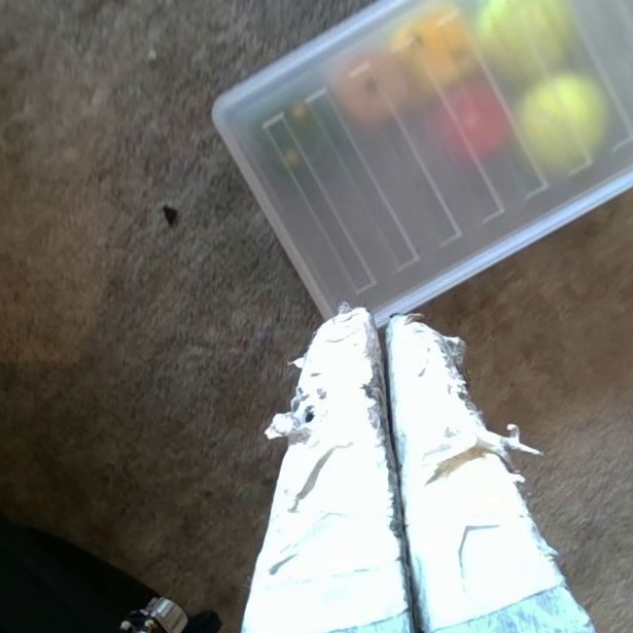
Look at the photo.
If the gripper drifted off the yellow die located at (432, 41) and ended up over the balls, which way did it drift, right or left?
right
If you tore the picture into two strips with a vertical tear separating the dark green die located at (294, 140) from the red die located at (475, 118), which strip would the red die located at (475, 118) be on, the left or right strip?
right
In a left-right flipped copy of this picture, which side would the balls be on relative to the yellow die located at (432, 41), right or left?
left
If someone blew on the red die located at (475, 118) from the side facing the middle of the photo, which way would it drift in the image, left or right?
right
